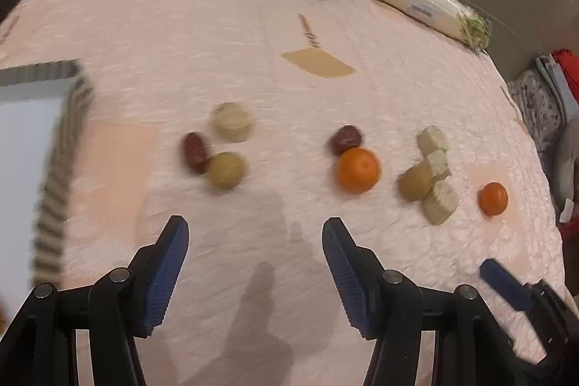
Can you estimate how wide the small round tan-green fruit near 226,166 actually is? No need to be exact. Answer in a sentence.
I'd estimate 2 cm.
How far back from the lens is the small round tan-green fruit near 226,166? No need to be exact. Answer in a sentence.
I'd say 17 cm.
